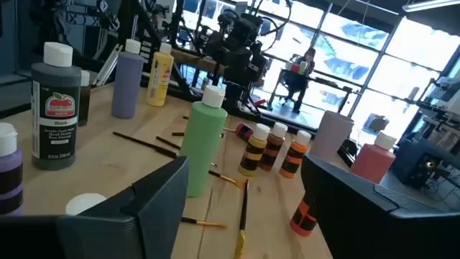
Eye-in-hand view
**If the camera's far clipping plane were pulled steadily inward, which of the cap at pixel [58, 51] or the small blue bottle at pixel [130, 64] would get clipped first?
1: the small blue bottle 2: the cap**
1: the small blue bottle

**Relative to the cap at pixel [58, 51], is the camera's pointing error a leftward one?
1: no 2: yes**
1: no

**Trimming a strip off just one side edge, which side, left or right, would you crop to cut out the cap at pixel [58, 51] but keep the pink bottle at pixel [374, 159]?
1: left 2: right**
1: left

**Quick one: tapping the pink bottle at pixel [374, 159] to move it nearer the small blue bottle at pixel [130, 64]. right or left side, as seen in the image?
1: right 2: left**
1: right

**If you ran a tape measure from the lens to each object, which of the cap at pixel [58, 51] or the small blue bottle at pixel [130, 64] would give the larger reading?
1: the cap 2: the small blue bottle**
2: the small blue bottle

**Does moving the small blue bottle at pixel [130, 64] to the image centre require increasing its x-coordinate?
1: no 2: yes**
2: yes

